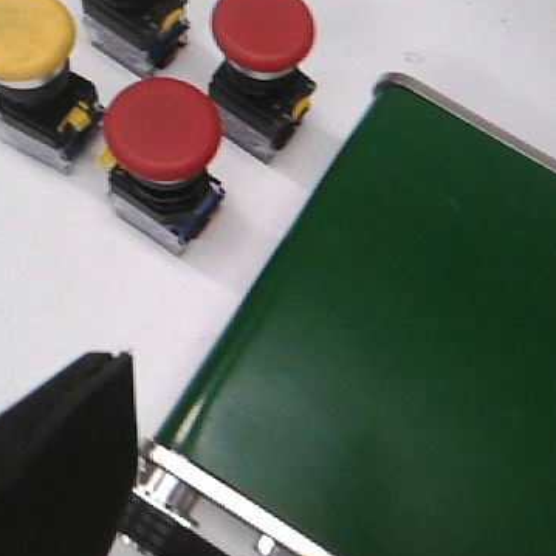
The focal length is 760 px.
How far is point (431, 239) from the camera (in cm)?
25.9
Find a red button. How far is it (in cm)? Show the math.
Location: (264, 24)
Endpoints: (212, 27), (313, 27)
Apparent span = 313 - 212 = 101 px
Physical span ~ 3.6 cm
Depth = focal length * physical span / apparent span = 760 * 3.6 / 101 = 27.1 cm
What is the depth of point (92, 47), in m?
0.35
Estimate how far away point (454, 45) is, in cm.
37.8
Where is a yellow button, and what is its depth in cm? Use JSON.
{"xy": [16, 31], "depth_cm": 25.9}
